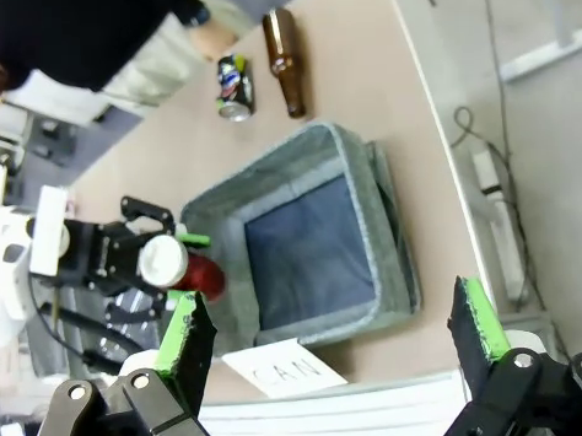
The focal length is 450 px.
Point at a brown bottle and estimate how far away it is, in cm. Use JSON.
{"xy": [280, 28], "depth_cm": 65.2}
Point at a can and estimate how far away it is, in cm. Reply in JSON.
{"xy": [236, 100], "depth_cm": 68.7}
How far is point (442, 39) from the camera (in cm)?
151.8
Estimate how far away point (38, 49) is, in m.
0.797
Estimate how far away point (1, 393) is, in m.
1.701
